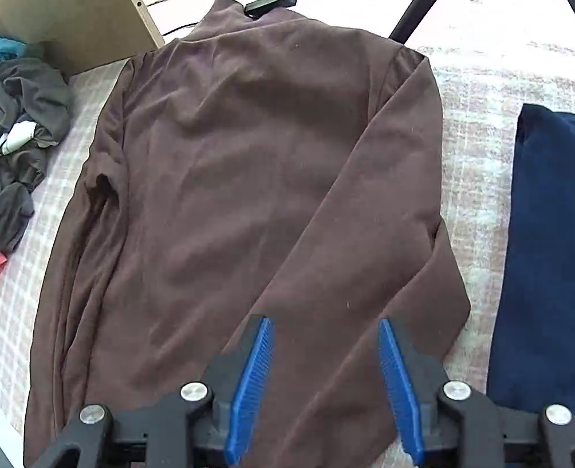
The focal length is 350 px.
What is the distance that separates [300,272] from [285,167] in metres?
0.080

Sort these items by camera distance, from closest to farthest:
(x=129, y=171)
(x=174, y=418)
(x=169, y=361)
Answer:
(x=174, y=418)
(x=169, y=361)
(x=129, y=171)

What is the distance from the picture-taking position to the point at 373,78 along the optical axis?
0.776ft

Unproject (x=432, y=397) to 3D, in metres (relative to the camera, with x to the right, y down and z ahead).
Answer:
(0.034, 0.039, 0.072)

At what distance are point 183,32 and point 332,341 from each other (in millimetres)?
410

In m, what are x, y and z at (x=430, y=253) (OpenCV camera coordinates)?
(0.079, 0.011, 0.184)

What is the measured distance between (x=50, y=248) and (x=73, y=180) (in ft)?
0.287

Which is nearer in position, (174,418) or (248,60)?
(174,418)

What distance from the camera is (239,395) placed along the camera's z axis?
0.255 feet

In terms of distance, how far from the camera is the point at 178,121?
314 mm

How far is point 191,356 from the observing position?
24.3 centimetres

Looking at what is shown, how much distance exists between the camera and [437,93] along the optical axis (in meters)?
0.218

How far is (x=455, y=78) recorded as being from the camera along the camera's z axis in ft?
0.773

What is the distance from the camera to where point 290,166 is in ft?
0.817

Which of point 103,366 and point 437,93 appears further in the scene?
point 103,366

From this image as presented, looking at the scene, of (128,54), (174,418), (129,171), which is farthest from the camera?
(128,54)

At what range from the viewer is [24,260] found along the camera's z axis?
38.4cm

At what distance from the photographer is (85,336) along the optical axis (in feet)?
0.909

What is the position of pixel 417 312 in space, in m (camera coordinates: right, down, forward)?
(0.069, 0.042, 0.176)

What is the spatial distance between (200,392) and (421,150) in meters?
0.187

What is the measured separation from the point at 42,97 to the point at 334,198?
1.507ft

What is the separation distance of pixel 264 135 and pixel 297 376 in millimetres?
178

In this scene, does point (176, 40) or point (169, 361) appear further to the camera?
point (176, 40)
